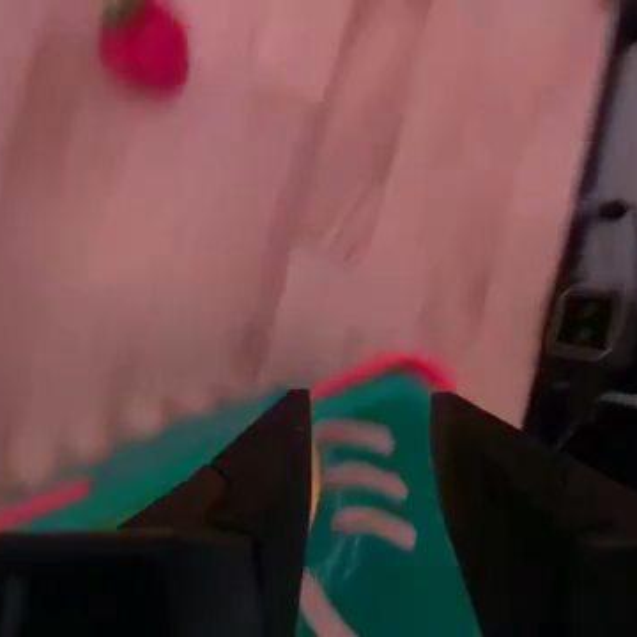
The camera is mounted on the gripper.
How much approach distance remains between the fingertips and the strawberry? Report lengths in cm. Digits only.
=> 16.7
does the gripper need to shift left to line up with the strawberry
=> yep
